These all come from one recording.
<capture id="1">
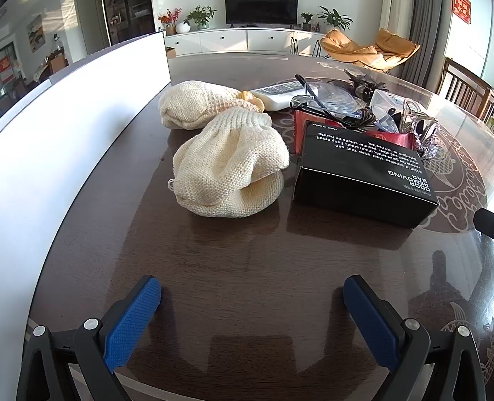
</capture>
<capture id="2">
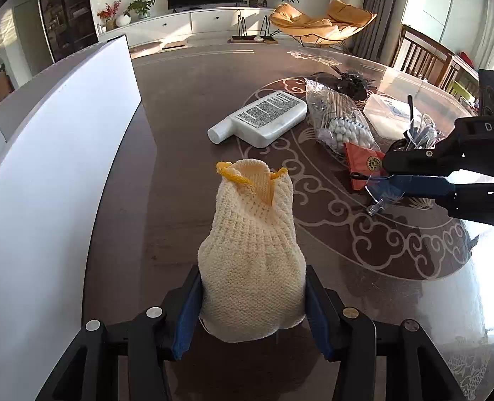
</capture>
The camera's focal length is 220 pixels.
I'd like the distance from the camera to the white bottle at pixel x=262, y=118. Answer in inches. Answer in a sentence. In this image, the depth of the white bottle at pixel x=262, y=118 is roughly 7.8 inches.
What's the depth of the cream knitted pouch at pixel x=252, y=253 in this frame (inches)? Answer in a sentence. The camera sees the cream knitted pouch at pixel x=252, y=253 at a depth of 3.8 inches.
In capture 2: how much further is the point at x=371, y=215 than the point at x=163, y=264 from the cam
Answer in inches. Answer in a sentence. Relative to the camera, the point at x=371, y=215 is deeper than the point at x=163, y=264 by 1.1 inches.
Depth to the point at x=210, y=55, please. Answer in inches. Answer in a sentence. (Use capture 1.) From the lens, the point at x=210, y=55 is about 18.6 inches away.
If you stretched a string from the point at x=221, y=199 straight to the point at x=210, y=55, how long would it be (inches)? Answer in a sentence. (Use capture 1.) Measured in 3D, the distance from the point at x=221, y=199 to the point at x=210, y=55 is 20.7 inches.
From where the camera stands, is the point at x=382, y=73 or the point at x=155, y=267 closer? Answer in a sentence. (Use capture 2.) Measured from the camera, the closer of the point at x=382, y=73 and the point at x=155, y=267 is the point at x=155, y=267.
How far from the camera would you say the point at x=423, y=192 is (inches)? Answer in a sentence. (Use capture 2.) The point at x=423, y=192 lies at roughly 5.3 inches from the camera.
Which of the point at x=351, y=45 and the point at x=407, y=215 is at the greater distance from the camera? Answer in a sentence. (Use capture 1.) Ranking the point at x=351, y=45 and the point at x=407, y=215 by depth, the farther comes out as the point at x=351, y=45.
